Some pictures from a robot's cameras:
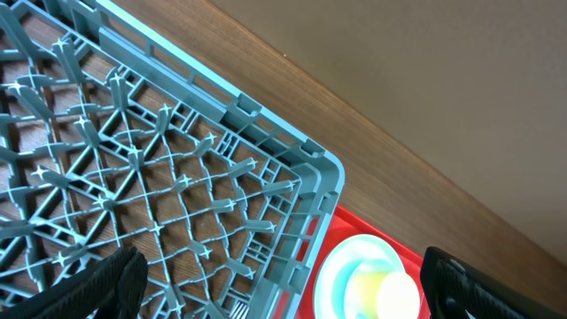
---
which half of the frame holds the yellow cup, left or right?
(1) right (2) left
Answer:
1
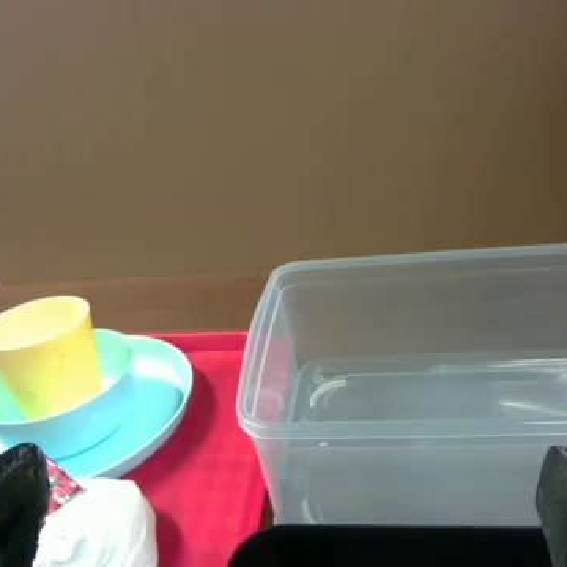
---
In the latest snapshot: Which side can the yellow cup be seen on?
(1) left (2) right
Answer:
1
